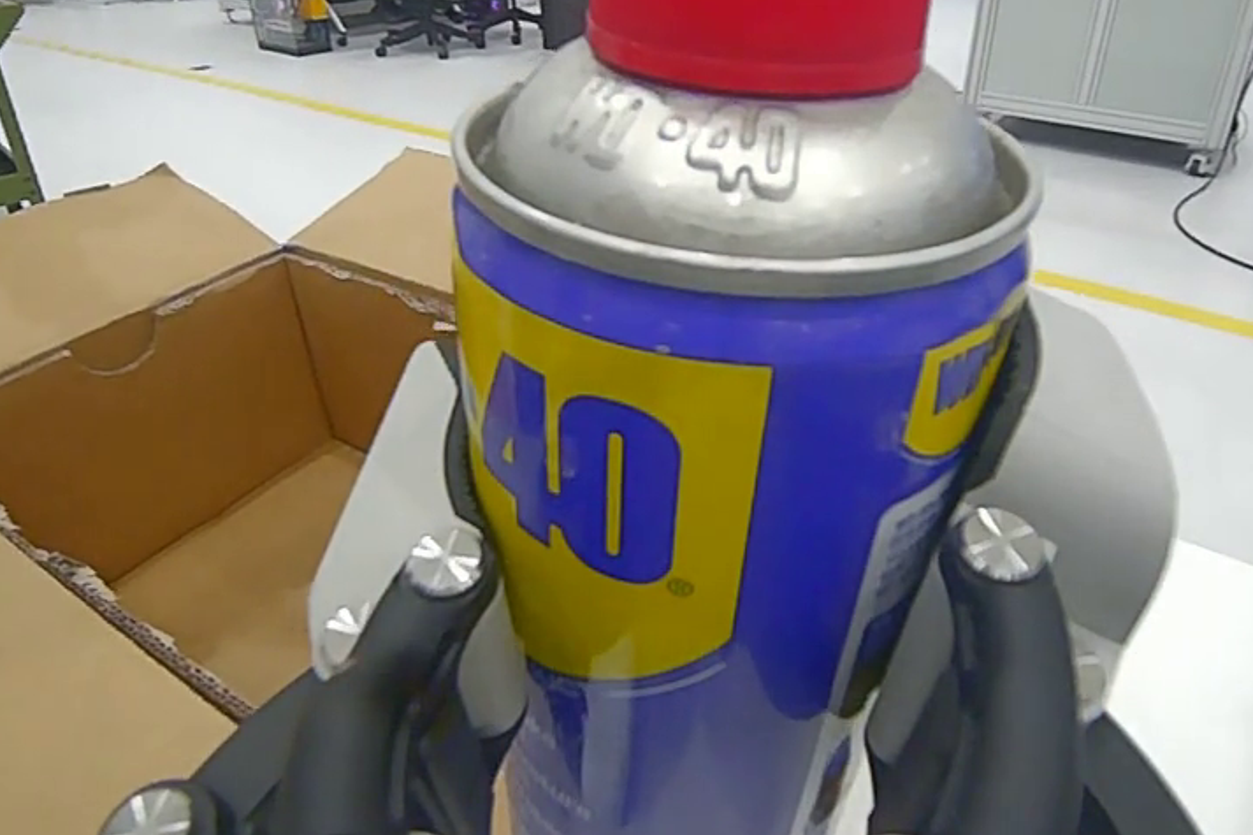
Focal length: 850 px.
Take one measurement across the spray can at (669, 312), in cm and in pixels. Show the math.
Real size ≈ 5.7 cm
Opposite edges: (458, 316), (1018, 308)
Apparent size = √((1018 − 458)² + (316 − 308)²) = 560 px
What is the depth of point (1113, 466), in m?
0.09
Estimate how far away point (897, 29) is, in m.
0.07
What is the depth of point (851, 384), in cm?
7.6
